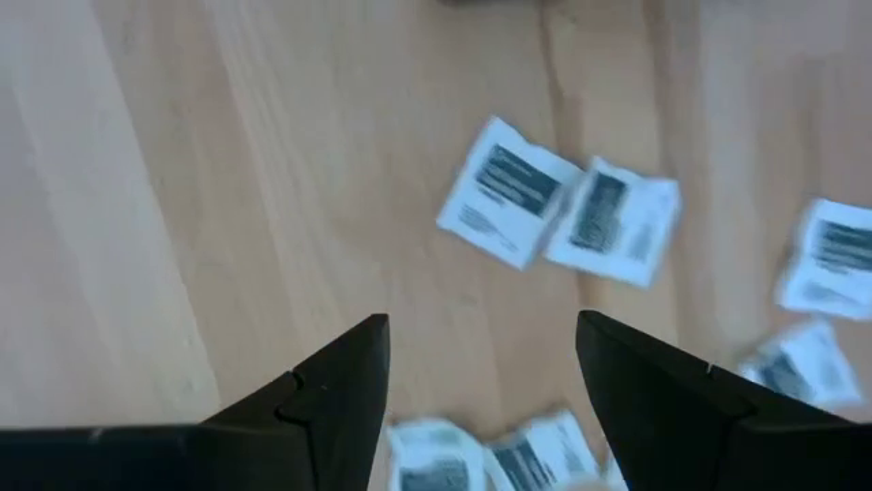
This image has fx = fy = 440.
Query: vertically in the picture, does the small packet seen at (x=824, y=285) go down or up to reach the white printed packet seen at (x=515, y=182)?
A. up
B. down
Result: A
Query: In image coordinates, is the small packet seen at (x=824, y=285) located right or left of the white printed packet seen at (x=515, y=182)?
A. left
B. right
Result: B
